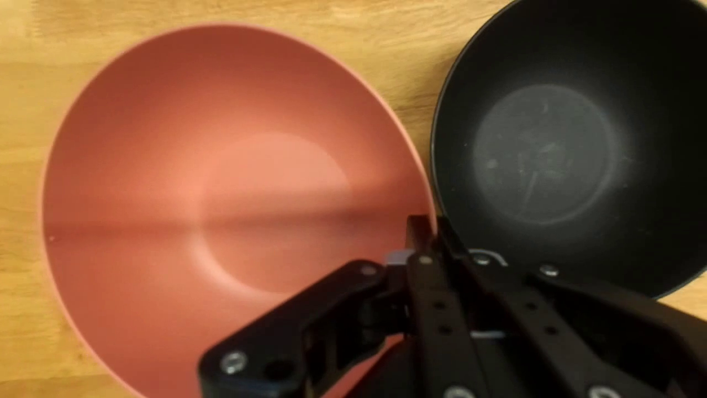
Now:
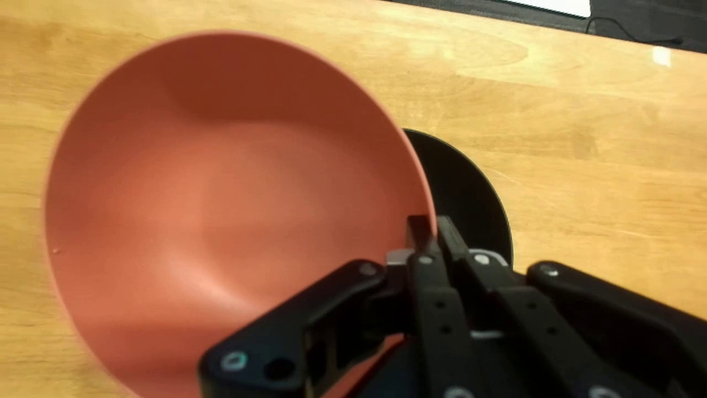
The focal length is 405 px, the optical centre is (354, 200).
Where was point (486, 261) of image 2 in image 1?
on the gripper
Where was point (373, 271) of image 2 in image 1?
on the gripper
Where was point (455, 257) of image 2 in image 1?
on the gripper
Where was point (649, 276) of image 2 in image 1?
out of view
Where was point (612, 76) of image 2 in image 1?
out of view
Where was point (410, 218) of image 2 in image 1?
on the gripper
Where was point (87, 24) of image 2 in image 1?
out of view
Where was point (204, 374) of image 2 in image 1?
on the gripper
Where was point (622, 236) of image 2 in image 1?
out of view
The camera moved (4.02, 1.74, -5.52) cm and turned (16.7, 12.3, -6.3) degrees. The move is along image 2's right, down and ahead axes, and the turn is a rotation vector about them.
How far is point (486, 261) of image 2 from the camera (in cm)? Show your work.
Same point in image 1: it moves with the camera, so can't triangulate
Depth ≈ 12.7 cm
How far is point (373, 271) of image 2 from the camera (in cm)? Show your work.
Same point in image 1: it moves with the camera, so can't triangulate
Depth ≈ 12.1 cm
